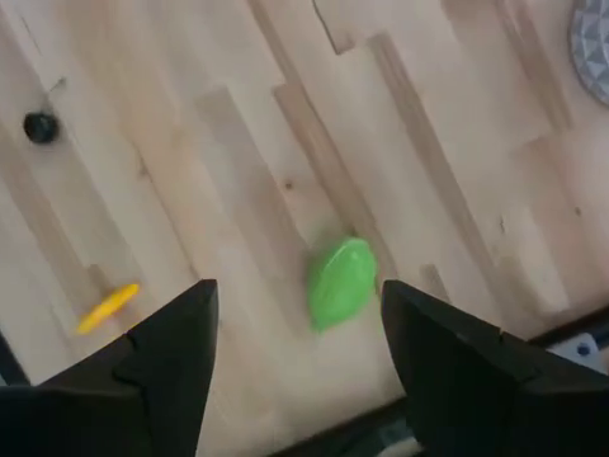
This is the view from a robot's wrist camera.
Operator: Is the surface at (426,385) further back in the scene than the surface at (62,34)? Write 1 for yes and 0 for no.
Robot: 0
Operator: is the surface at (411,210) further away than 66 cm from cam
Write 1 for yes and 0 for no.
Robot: 0
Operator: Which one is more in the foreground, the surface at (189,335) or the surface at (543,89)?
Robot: The surface at (189,335)
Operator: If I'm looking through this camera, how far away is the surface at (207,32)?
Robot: 31.9 cm
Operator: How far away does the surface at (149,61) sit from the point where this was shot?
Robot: 32.5 cm
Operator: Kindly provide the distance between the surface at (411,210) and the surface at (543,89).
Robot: 14.2 cm
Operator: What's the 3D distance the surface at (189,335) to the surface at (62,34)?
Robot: 34.6 cm
